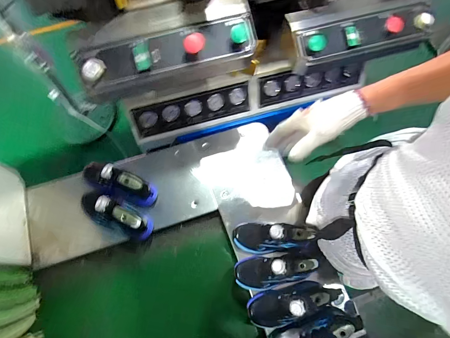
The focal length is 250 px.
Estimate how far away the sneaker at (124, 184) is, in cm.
66.3
